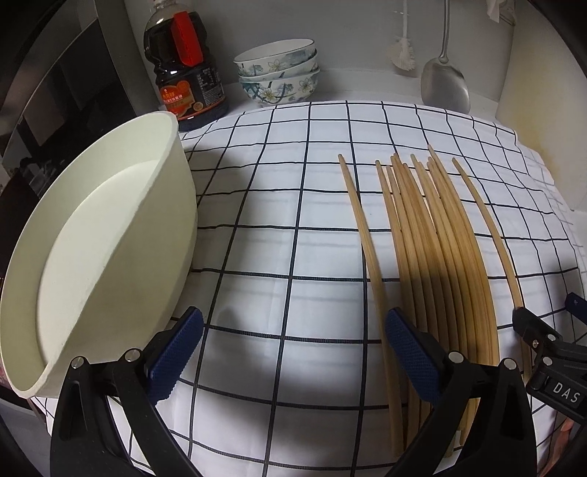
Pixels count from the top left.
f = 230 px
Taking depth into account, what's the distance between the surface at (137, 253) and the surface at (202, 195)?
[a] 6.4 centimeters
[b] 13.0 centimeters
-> b
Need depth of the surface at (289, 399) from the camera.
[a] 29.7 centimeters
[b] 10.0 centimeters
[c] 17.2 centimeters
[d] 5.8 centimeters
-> b
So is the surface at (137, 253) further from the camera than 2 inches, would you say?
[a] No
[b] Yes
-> b
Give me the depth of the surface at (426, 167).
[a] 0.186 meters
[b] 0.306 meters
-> a
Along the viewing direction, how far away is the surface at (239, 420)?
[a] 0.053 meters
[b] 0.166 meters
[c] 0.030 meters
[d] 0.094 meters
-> d
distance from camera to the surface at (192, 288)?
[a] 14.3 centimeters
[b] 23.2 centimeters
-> a
